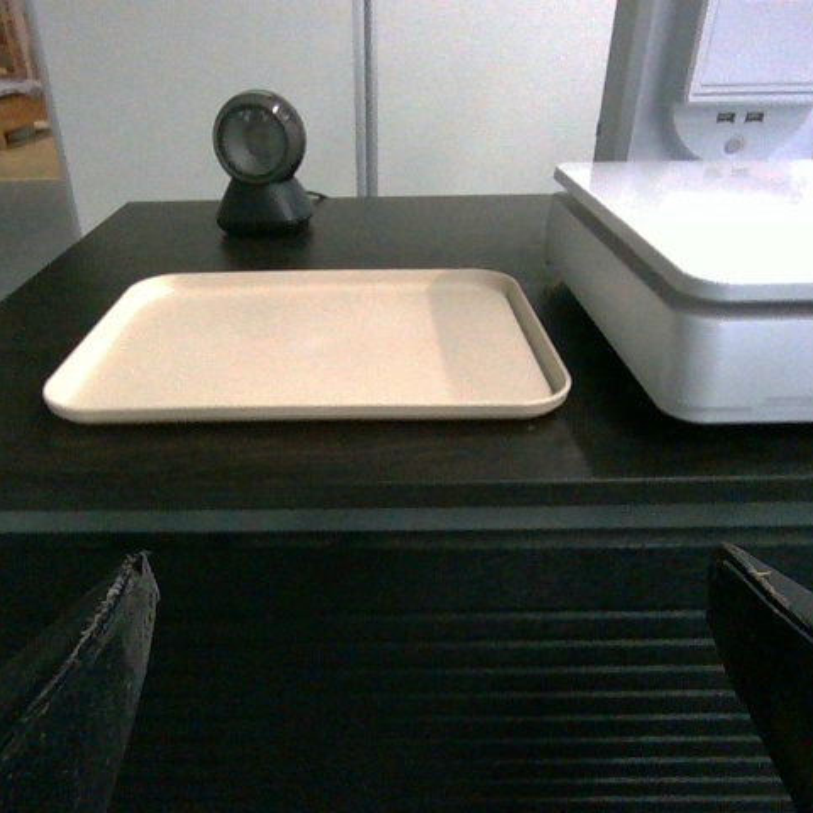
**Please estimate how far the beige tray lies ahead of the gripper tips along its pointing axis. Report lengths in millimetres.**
Roughly 349 mm.

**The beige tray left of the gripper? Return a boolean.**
False

